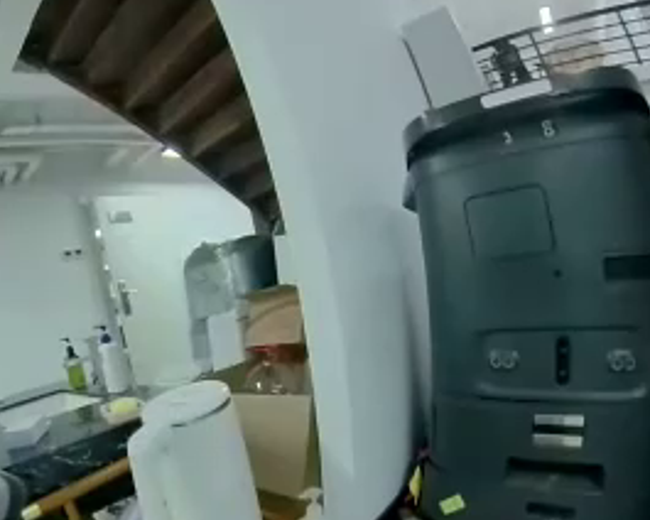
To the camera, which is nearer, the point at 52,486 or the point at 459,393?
the point at 52,486

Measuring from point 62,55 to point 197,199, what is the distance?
7.927 ft

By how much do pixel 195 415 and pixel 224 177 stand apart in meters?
2.576

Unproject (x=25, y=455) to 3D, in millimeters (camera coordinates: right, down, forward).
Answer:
(-483, 310, 421)

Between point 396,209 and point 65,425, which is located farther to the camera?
point 396,209

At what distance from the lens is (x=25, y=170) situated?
2567 millimetres

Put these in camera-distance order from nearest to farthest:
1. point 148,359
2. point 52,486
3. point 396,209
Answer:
point 52,486
point 396,209
point 148,359

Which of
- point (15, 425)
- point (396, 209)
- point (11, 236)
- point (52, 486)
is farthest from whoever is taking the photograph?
point (11, 236)

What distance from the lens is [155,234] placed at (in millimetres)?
3655

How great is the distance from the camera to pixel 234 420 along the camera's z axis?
0.465 metres

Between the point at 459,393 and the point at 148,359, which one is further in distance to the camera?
the point at 148,359

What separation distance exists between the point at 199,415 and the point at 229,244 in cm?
174.7

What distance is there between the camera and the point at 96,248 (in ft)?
10.166

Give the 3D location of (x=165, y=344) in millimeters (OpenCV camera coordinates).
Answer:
(-1502, 777, 3380)

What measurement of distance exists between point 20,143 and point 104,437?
2.751 meters

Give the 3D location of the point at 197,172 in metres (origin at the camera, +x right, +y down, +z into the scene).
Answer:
(-1.349, -1.042, 4.277)

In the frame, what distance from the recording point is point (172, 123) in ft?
7.704

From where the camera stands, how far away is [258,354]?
1465mm

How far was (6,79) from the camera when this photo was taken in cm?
168.8

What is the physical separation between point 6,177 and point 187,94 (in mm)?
1801

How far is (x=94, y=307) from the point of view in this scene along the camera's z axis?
2914mm

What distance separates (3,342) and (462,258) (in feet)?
10.105

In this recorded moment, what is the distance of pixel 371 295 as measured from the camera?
989 mm
